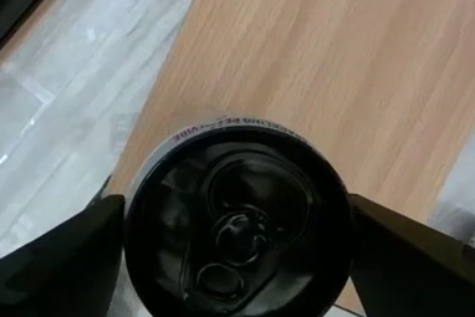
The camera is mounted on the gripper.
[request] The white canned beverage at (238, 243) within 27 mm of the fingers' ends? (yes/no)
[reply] Yes
